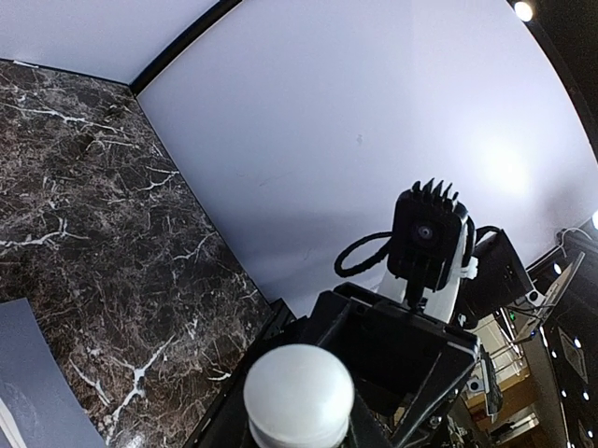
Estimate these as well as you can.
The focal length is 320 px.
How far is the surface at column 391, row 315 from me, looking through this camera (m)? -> ~0.174 m
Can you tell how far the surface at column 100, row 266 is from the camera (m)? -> ~0.403 m
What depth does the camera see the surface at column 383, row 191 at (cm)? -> ~72.0 cm
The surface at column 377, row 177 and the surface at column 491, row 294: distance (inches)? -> ~21.1 in
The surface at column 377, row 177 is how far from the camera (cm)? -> ~71.7 cm
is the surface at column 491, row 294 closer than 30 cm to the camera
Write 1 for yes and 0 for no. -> 1
